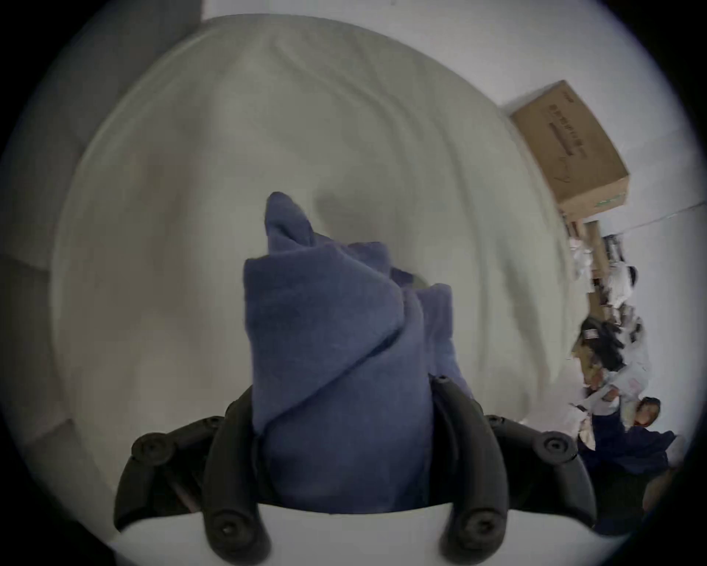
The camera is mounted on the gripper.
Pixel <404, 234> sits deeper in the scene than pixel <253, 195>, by 5 centimeters.
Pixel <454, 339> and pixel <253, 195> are 24 centimeters apart.
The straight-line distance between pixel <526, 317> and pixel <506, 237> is 14 centimeters.
